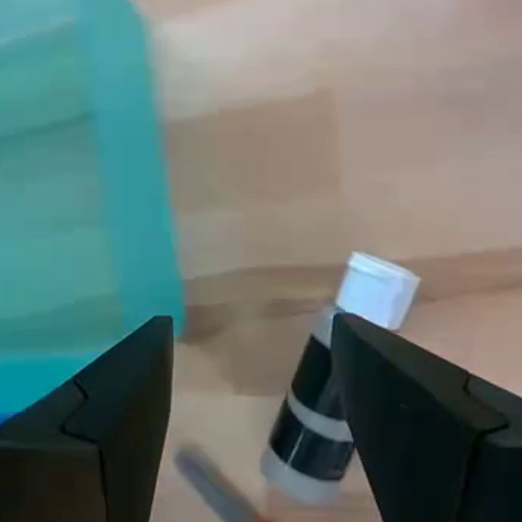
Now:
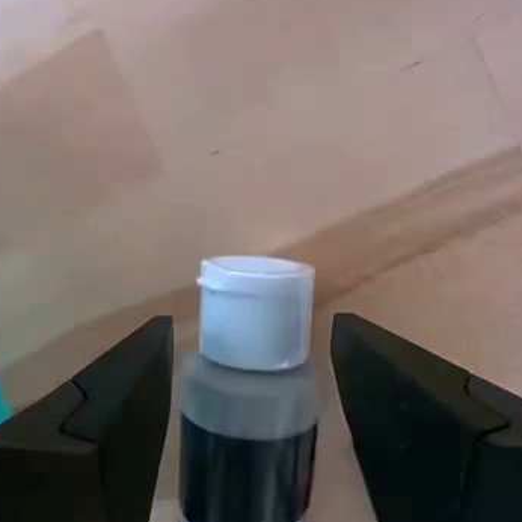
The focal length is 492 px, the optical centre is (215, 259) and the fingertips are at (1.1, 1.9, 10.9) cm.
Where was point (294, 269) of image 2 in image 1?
[408, 274]
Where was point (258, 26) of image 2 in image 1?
[431, 117]
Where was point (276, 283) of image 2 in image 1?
[398, 279]
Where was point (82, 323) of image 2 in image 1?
[254, 267]
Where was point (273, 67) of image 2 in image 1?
[432, 145]
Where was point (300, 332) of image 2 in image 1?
[400, 314]
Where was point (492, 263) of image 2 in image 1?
out of view
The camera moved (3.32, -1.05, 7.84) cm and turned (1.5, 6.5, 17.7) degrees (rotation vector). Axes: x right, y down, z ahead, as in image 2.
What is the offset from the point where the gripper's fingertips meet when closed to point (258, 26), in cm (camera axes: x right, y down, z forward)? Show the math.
In image 1: (431, 117)
Lens distortion: small
With the camera's turn undone = (431, 117) rotated by (-1.5, -6.5, -17.7) degrees = (318, 88)
Disparity in y = 88 − 26 = 62 px
Pixels from centre = 88 − 259 = -171 px
Depth = (focal length × move down − pixels from centre × move ahead) / disparity = (492 × (-1.05) − (-171) × 7.84) / 62 = (-516.6 − (-1340.64)) / 62 = 824.04 / 62 = 13.3 cm
Right of the camera = (x − centre x) × depth / focal length = (258 − 215) × 13.3 / 492 = 1.2 cm
Down from the camera = (y − centre y) × depth / focal length = (26 − 259) × 13.3 / 492 = -6.3 cm
Offset = (right, down, depth) − fingertips = (1.2, -6.3, 13.3) − (1.1, 1.9, 10.9) = (0.1, -8.2, 2.4) cm
Would the fingertips close on that exact spot? no
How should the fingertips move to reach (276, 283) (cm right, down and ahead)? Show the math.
In image 1: (398, 279)
Lens distortion: small
With the camera's turn undone = (398, 279) rotated by (-1.5, -6.5, -17.7) degrees = (337, 245)
Disparity in x = 337 − 276 = 61 px
Pixels from centre = 337 − 215 = 122 px
Depth = (focal length × move right − pixels from centre × move ahead) / disparity = (492 × 3.32 − 122 × 7.84) / 61 = (1633.44 − 956.48) / 61 = 676.96 / 61 = 11.1 cm
Right of the camera = (x − centre x) × depth / focal length = (276 − 215) × 11.1 / 492 = 1.4 cm
Down from the camera = (y − centre y) × depth / focal length = (283 − 259) × 11.1 / 492 = 0.5 cm
Offset = (right, down, depth) − fingertips = (1.4, 0.5, 11.1) − (1.1, 1.9, 10.9) = (0.3, -1.4, 0.2) cm
Would the fingertips close on that exact spot? maybe
